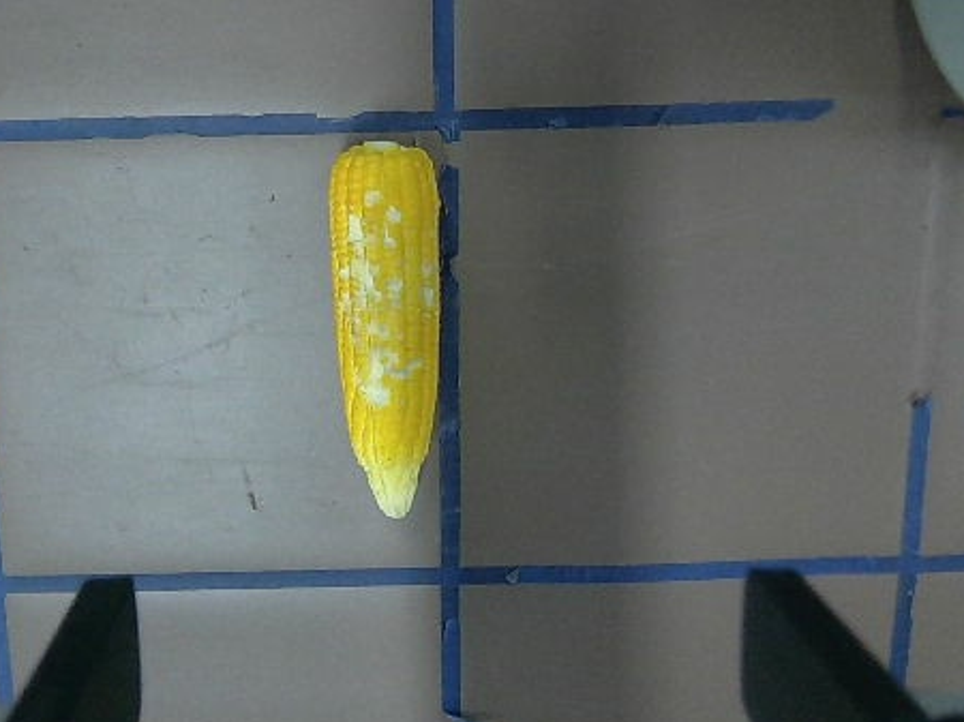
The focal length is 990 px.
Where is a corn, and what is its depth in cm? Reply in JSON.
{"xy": [384, 196], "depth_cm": 42.9}
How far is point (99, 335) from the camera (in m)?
0.494
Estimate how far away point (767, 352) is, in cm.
49.4
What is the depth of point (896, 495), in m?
0.509
